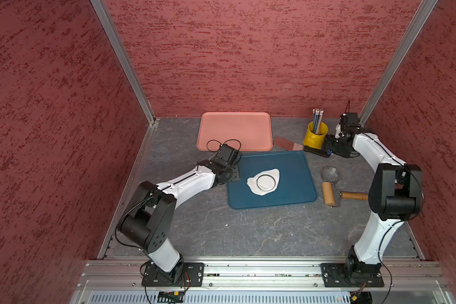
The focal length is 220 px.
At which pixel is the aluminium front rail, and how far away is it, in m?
(242, 277), 0.766 m
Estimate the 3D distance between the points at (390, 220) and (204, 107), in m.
0.973
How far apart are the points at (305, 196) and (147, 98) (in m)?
0.929
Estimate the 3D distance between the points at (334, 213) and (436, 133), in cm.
46.8
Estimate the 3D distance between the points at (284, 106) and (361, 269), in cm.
80.6
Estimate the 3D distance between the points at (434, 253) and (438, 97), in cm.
56.4
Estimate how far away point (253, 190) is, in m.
0.943
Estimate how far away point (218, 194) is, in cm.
94.6
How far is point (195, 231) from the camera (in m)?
0.849
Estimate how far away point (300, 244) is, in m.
0.823
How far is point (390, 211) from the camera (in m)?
0.529
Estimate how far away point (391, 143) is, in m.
1.030
